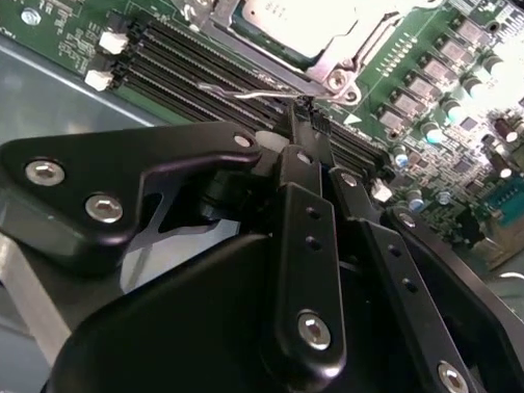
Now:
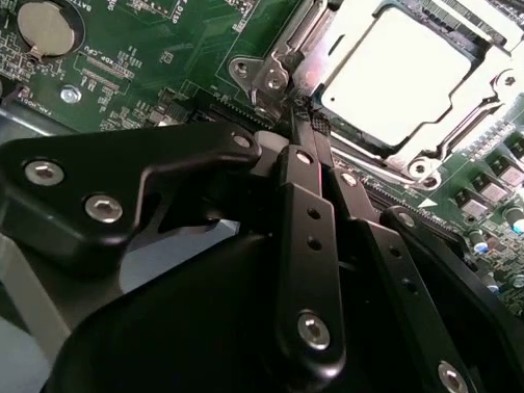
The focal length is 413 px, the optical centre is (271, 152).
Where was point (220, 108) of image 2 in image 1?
[159, 26]
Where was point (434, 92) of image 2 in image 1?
[341, 5]
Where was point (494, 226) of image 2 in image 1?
[415, 141]
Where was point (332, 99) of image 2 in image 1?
[252, 12]
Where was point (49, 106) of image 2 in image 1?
[13, 29]
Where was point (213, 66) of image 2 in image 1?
out of view
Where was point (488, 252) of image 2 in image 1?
[412, 168]
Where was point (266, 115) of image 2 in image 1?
[199, 33]
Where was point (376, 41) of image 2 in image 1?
out of view
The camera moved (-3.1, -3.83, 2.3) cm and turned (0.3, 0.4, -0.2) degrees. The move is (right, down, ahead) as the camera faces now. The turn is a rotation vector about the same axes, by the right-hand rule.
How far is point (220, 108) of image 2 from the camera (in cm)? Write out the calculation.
Match in image 1: (159, 26)
Lens distortion: small
Corrected for the turn = (159, 26) rotated by (-0.3, -0.4, 0.2) degrees = (157, 28)
Disparity in y = 28 − 108 = -80 px
Pixels from centre = 28 − 152 = -124 px
Depth = (focal length × move down − pixels from centre × move ahead) ÷ disparity = (413 × (-3.83) − (-124) × 2.3) ÷ (-80) = (-1581.79 − (-285.2)) ÷ (-80) = -1296.59 ÷ (-80) = 16.2 cm
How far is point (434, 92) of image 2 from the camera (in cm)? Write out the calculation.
Match in image 1: (341, 5)
Lens distortion: small
Corrected for the turn = (341, 5) rotated by (-0.3, -0.4, 0.2) degrees = (338, 8)
Disparity in x = 338 − 434 = -96 px
Pixels from centre = 338 − 271 = 67 px
Depth = (focal length × move right − pixels from centre × move ahead) ÷ disparity = (413 × (-3.1) − 67 × 2.3) ÷ (-96) = (-1280.3 − 154.1) ÷ (-96) = -1434.4 ÷ (-96) = 14.9 cm
